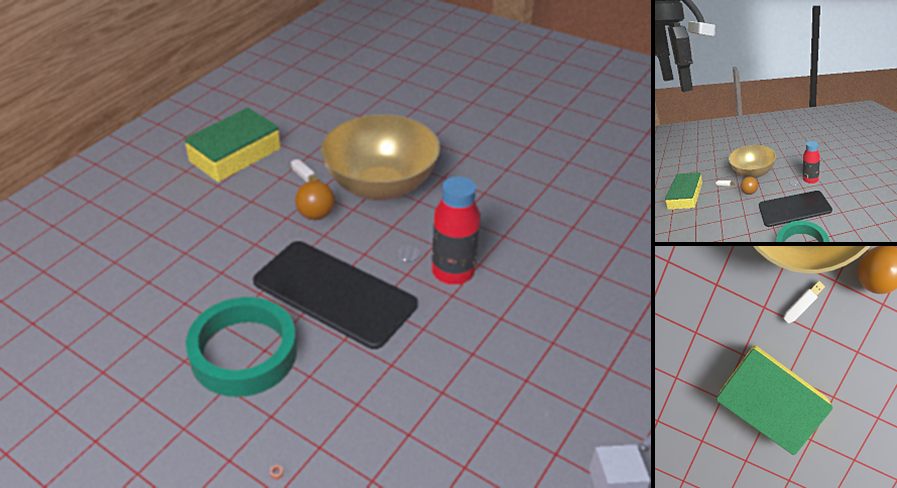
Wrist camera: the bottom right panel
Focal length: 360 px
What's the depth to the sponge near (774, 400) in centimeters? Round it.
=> Around 35 centimeters.
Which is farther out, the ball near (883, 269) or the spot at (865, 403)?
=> The spot at (865, 403).
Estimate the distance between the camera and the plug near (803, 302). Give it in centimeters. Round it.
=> Around 35 centimeters.
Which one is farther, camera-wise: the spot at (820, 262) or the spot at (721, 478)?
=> The spot at (721, 478).
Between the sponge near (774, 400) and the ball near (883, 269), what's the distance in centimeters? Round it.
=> Around 15 centimeters.
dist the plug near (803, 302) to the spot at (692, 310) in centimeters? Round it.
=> Around 11 centimeters.
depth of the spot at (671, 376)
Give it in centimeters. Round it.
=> Around 37 centimeters.
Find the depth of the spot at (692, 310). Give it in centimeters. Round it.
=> Around 36 centimeters.
